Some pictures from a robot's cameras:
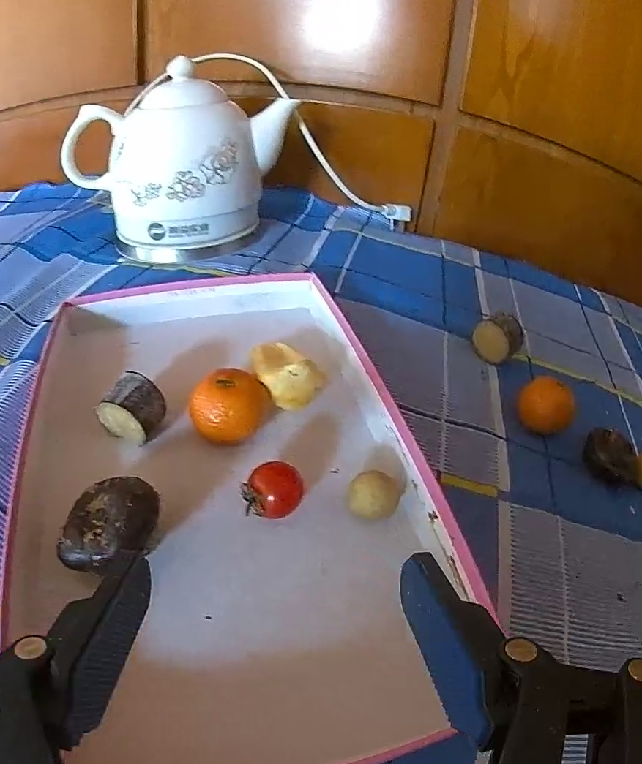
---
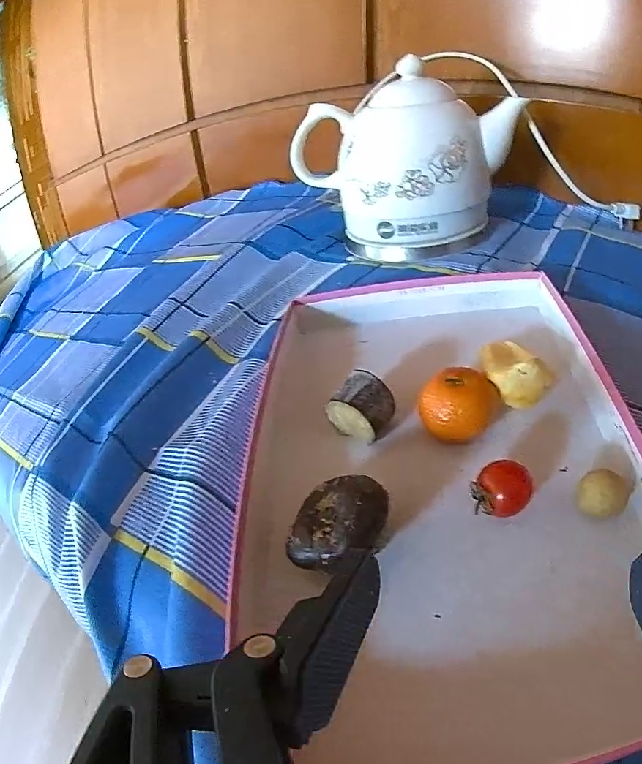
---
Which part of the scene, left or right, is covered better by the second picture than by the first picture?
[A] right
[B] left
[B] left
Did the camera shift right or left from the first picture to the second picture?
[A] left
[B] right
[A] left
